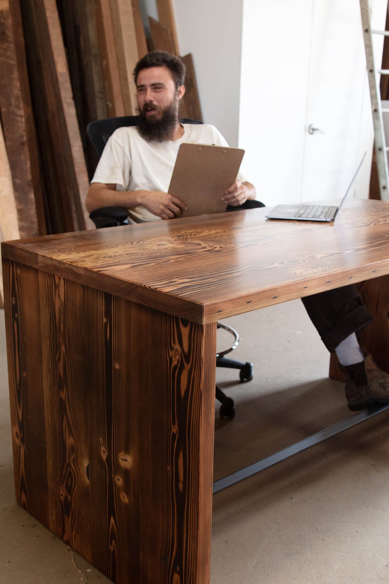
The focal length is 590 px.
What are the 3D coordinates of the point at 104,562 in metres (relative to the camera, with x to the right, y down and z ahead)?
(-0.22, 0.67, 1.45)

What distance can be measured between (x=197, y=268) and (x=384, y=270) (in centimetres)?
49

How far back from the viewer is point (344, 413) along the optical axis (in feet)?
7.65

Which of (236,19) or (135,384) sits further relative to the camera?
(236,19)

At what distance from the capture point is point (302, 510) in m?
1.72

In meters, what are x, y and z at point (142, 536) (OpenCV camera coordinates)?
(-0.12, 0.55, 1.32)

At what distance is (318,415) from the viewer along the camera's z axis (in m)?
2.30

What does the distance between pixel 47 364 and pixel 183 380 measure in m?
0.49

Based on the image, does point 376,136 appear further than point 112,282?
Yes

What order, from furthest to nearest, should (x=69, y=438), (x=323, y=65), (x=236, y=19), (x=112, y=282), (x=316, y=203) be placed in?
1. (x=323, y=65)
2. (x=236, y=19)
3. (x=316, y=203)
4. (x=69, y=438)
5. (x=112, y=282)

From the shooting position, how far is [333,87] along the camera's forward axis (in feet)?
15.8

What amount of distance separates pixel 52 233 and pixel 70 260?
344 centimetres

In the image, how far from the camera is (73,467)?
4.83 feet

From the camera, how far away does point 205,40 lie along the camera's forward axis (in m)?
4.15

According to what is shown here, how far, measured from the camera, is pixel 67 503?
5.01ft

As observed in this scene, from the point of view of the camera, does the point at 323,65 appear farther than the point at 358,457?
Yes

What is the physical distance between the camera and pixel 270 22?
4108mm

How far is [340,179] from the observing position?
518 cm

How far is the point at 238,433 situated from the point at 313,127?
3.22 meters

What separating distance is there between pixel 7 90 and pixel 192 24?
1.40 m

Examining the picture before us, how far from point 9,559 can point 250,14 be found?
3.62 meters

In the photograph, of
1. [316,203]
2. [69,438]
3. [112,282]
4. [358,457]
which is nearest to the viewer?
[112,282]

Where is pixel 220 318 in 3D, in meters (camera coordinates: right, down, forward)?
(0.05, 0.05, 1.13)
